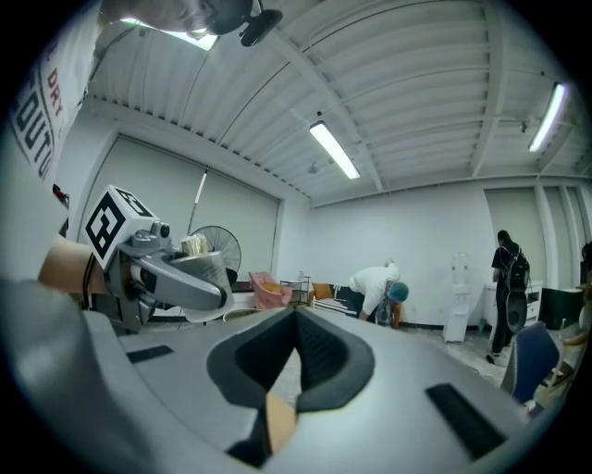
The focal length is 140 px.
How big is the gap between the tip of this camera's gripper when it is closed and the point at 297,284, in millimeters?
3479

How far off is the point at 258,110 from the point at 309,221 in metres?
2.947

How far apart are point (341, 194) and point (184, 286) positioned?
361.8 cm

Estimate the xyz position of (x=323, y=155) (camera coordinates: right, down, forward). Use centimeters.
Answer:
(43.5, -143.7, 221.2)

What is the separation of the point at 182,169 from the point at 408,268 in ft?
14.638

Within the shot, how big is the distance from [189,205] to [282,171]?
1.919 m

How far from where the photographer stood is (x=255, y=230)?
2944 millimetres

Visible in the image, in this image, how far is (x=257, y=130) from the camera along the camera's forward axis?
1751 mm

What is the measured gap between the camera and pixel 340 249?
325.1 cm

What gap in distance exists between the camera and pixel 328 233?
3.536m

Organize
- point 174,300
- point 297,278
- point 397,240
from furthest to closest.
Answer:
1. point 297,278
2. point 397,240
3. point 174,300

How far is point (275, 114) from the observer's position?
1.485 m

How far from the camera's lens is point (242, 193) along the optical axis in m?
2.719

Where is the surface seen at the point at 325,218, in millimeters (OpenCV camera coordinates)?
(723, -519, 3707)

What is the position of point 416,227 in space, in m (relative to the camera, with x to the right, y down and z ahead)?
(2.328, -0.195, 2.256)

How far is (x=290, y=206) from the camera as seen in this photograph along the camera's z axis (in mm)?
3433

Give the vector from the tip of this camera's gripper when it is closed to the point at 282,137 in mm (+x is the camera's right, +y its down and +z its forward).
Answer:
(-240, -1609, 1790)

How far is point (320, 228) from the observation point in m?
3.736

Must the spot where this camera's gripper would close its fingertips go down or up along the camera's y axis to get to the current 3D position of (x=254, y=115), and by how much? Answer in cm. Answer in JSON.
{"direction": "up", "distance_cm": 171.1}

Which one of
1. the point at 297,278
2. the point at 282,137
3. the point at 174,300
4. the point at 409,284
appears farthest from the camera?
the point at 297,278

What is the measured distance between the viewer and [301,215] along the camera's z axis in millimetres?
3709

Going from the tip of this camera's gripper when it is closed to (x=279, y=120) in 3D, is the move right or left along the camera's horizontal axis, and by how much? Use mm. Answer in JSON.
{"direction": "left", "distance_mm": 251}

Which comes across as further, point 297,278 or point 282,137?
point 297,278

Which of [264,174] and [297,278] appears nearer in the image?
[264,174]

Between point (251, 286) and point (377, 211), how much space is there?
127.51 inches

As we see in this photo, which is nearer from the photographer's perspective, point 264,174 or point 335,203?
point 264,174

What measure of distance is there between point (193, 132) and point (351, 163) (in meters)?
2.621
